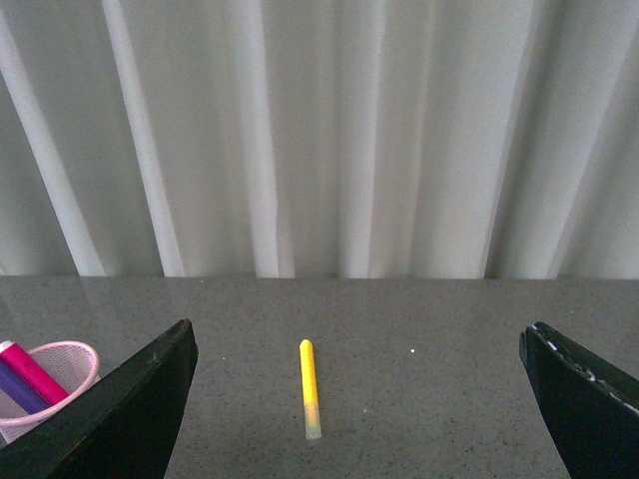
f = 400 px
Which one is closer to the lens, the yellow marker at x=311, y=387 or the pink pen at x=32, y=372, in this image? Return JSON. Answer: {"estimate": "pink pen"}
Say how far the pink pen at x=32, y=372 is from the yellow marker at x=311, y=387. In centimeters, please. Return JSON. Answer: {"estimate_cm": 26.9}
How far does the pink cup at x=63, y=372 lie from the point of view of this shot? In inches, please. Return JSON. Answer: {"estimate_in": 15.5}
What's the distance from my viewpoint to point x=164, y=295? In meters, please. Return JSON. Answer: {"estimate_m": 0.622}
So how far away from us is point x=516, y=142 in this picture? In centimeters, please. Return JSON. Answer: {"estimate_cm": 57.0}
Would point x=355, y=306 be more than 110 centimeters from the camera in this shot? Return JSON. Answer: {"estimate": false}
